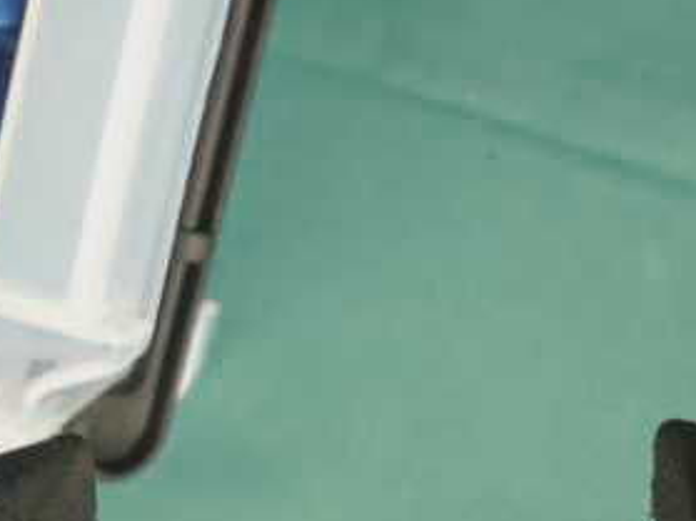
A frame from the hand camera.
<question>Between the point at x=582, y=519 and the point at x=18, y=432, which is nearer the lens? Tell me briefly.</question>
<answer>The point at x=18, y=432, I think.</answer>
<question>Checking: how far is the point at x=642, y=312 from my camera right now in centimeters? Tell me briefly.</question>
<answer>Close to 39.4cm.</answer>
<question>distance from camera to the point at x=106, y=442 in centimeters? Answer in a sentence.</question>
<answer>The camera is 30.4cm from the point at x=106, y=442.</answer>
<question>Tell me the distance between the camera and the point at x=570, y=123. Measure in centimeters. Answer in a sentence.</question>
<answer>It's 39.1cm away.</answer>
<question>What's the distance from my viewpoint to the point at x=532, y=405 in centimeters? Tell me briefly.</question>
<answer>Looks like 40.1cm.</answer>
